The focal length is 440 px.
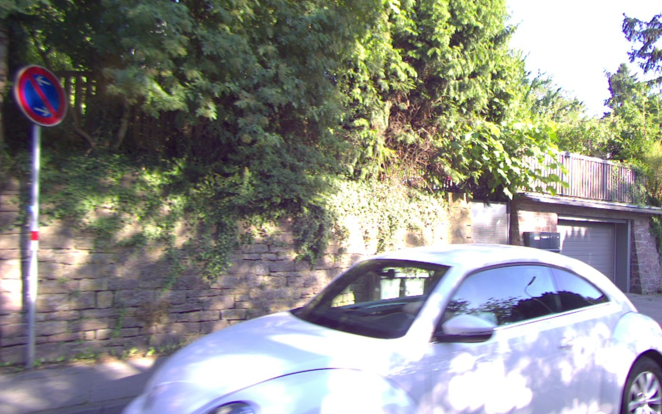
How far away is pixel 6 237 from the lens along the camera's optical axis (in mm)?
5089

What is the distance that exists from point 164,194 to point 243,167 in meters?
1.04

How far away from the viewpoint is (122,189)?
5718 mm

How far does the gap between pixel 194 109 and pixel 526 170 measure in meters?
6.24

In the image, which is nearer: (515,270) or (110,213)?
(515,270)

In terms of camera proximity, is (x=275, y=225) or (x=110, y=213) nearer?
(x=110, y=213)

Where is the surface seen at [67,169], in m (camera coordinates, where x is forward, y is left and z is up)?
(5.58, 3.10, 0.41)

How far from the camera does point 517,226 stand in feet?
30.9

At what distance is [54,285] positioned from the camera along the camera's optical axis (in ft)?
17.2

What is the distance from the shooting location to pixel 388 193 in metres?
7.74

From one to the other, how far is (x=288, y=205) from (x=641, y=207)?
10277mm

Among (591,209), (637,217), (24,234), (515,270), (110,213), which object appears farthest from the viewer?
(637,217)

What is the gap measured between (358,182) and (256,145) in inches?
84.8

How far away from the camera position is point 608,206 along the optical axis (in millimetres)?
10964

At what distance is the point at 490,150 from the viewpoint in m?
8.31

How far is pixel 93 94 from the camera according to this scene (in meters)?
5.87

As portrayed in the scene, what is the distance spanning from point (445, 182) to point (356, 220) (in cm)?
362

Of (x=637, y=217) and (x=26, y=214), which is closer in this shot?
(x=26, y=214)

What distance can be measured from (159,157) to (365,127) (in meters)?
3.18

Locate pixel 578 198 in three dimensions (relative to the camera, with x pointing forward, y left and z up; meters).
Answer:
(10.22, -5.99, 0.20)

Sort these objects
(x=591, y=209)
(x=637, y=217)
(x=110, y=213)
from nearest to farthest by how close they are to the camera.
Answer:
(x=110, y=213), (x=591, y=209), (x=637, y=217)

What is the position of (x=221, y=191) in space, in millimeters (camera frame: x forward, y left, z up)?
(6266, 1497, 201)

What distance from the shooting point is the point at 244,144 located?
19.4 ft
